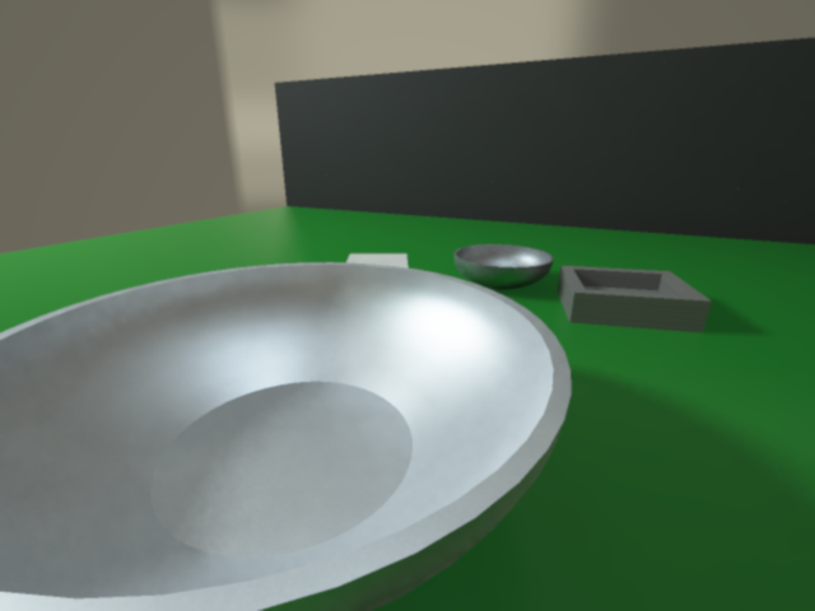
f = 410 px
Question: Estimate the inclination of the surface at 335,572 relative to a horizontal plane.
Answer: 0 degrees

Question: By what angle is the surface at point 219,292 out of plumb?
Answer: 20 degrees

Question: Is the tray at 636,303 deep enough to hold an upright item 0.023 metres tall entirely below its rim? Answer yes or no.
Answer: no

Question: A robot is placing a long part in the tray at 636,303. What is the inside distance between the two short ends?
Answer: 0.067 metres

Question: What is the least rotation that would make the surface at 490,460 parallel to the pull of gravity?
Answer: 46 degrees

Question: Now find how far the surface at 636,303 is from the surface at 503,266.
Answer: 0.141 metres

